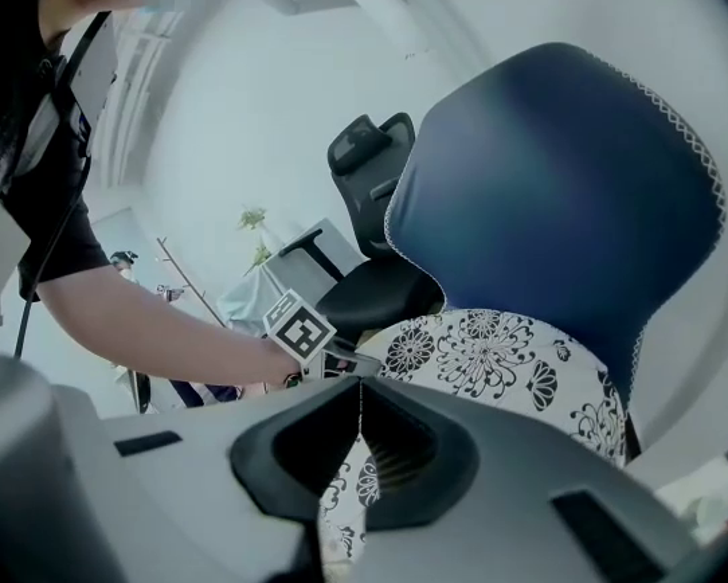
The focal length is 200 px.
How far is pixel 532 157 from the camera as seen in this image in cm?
16.5

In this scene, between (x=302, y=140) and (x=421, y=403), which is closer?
(x=421, y=403)

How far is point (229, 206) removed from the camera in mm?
1023

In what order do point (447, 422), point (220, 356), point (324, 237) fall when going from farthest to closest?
point (324, 237), point (220, 356), point (447, 422)

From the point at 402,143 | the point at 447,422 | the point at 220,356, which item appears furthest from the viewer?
the point at 402,143

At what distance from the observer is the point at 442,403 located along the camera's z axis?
0.264 ft

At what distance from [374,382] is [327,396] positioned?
2.6 cm

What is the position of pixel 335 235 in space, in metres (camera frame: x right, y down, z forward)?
(-0.132, -0.256, 0.900)

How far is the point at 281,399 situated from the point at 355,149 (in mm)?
774

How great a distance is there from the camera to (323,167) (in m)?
0.786

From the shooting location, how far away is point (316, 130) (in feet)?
2.302

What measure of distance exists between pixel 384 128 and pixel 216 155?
97.2 centimetres

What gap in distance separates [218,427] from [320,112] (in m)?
0.995

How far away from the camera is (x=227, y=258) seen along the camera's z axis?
4.148ft

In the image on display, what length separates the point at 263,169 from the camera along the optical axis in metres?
0.853

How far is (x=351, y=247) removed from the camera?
94.4cm

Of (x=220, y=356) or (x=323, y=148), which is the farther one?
(x=323, y=148)

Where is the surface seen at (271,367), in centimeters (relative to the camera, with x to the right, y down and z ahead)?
(-12.3, 10.3, 25.0)

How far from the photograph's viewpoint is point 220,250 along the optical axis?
1240 mm

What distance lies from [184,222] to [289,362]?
1.701 m

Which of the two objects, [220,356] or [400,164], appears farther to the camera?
[400,164]

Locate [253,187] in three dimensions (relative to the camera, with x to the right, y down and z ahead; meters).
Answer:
(-0.588, -0.551, 0.918)
